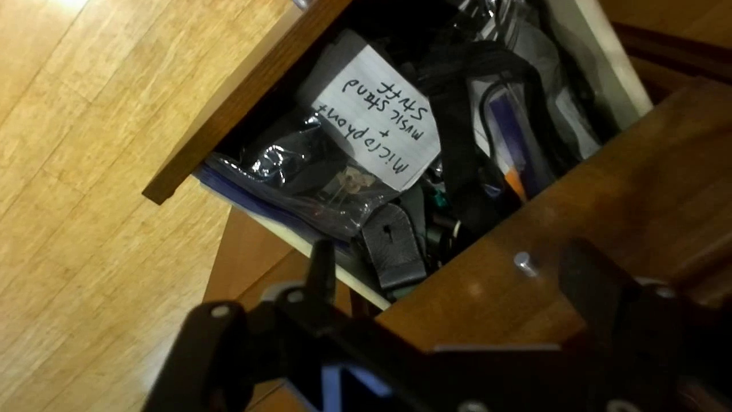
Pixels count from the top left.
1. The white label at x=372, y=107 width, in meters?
Somewhere near 0.074m.
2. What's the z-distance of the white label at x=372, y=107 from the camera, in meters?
0.336m or so.
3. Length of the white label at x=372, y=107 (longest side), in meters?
About 0.132m, I think.
